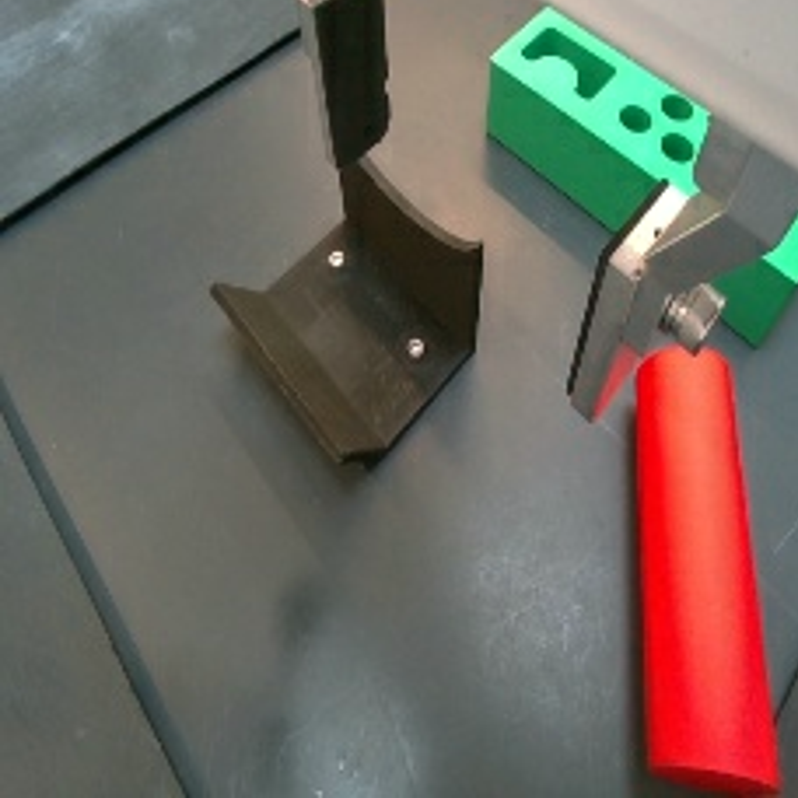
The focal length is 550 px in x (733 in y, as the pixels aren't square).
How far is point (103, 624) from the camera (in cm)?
26.8
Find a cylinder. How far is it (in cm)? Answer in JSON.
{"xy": [712, 722], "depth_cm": 21.3}
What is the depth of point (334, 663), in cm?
26.6
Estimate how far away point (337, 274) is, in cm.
36.2
